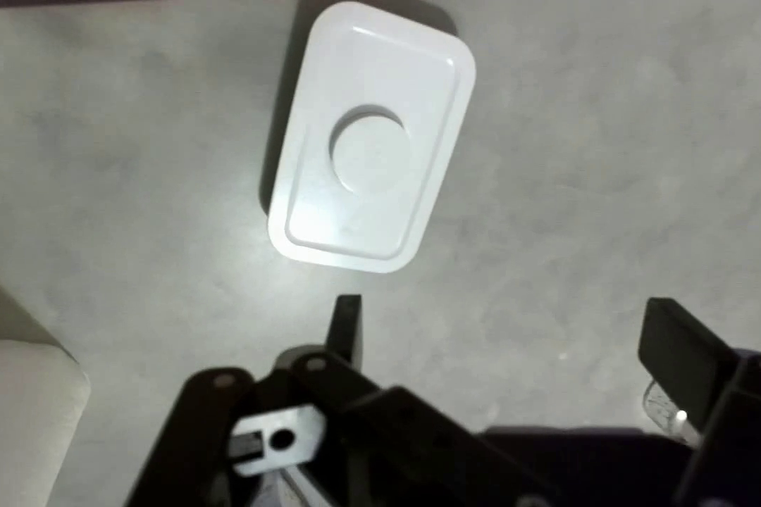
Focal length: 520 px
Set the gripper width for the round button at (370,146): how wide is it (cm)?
5.4 centimeters
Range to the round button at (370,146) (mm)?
345 millimeters
